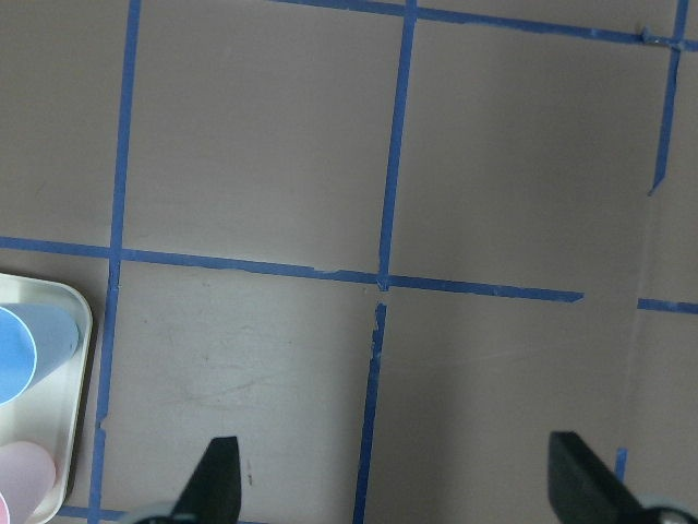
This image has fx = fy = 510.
how far left or right do the fingers have to go to be in line with the cup at (37, 332)
[centimetres] 24.8 cm to the left
Determine if the end effector, advanced 9 cm along its pointing direction, would still be short of the cup at (37, 332). Yes
